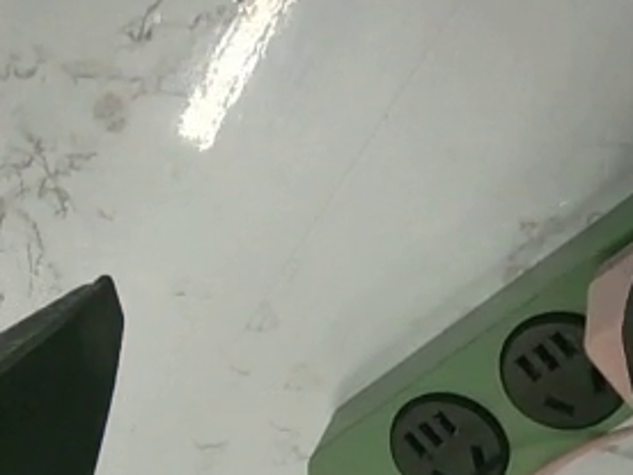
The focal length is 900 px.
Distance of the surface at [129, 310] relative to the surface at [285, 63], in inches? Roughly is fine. 4 inches
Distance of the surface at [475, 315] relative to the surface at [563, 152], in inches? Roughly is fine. 2 inches
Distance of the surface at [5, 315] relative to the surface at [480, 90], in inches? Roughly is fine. 8 inches
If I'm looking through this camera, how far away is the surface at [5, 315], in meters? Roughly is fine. 0.35 meters
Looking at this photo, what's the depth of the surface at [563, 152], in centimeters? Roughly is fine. 26 centimeters
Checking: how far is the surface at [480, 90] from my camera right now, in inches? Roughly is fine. 10 inches
